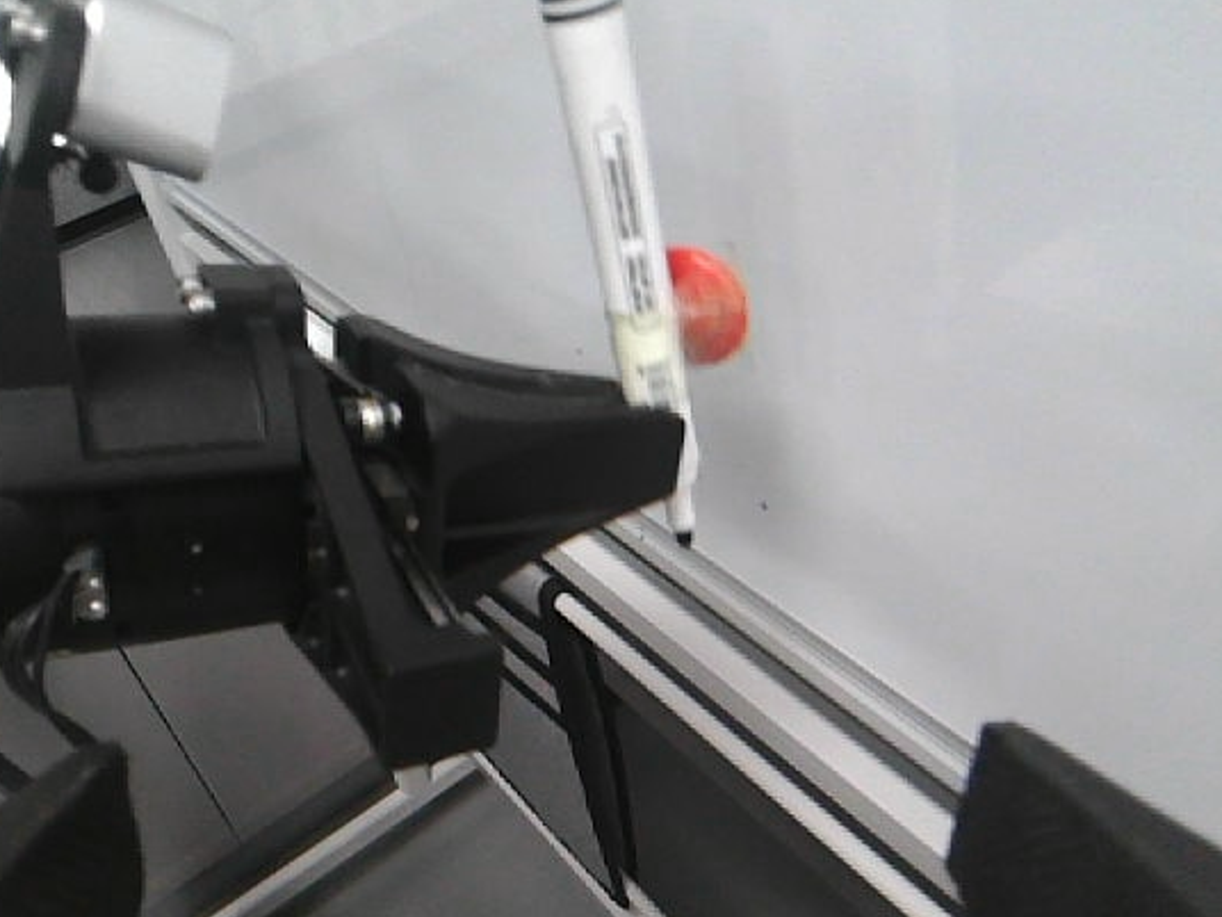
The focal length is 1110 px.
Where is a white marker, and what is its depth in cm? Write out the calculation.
Position in the image: (598, 94)
Edges: (599, 269), (664, 255)
Apparent size = sqrt((664 - 599)^2 + (269 - 255)^2) = 66 px
Actual size ≈ 1.4 cm
Depth = focal length * actual size / apparent size = 1110 * 1.4 / 66 = 23.5 cm
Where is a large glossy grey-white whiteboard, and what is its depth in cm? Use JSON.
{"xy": [992, 425], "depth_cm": 24.8}
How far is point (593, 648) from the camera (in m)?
0.573
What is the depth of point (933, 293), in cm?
24.3
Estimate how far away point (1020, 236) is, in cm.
21.8
